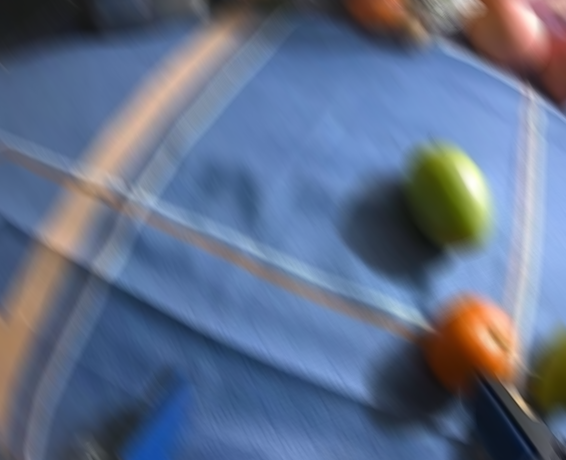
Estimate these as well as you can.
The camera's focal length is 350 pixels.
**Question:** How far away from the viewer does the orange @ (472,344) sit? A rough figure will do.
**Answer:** 11 centimeters

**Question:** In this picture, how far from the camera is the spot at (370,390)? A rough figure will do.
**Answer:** 13 centimeters

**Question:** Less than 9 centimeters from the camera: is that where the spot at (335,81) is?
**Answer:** no

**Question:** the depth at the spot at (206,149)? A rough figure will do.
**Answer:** 17 centimeters

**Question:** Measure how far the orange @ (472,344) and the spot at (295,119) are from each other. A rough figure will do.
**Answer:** 14 centimeters

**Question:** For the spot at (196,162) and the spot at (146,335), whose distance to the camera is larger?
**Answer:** the spot at (196,162)

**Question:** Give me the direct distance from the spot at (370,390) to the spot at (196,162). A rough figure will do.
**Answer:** 13 centimeters

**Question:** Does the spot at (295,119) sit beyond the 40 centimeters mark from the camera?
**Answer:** no

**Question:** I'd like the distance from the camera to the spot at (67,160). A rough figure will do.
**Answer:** 17 centimeters

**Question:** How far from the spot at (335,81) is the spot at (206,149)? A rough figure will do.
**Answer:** 9 centimeters

